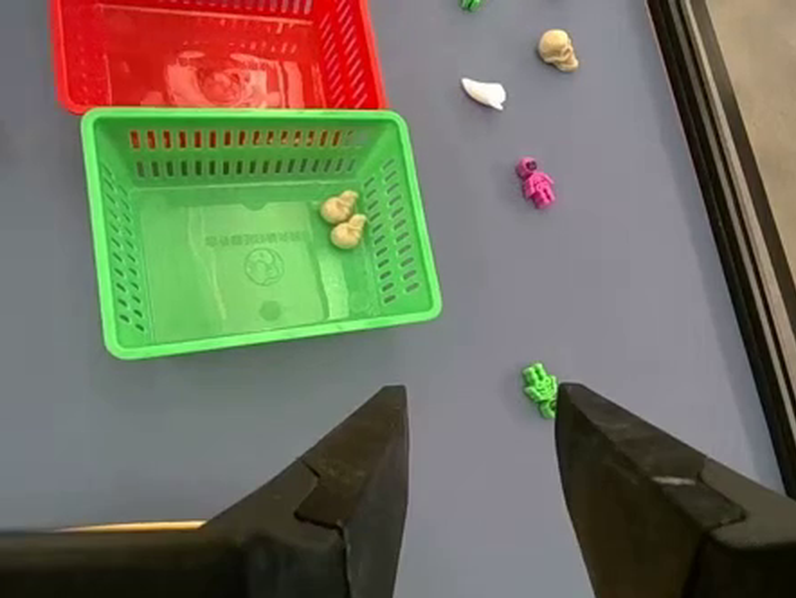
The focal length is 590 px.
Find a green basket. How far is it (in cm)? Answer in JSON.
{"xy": [258, 229], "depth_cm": 32.7}
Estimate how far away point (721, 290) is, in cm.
44.7
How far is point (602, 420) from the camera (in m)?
0.09
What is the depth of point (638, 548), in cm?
7.5
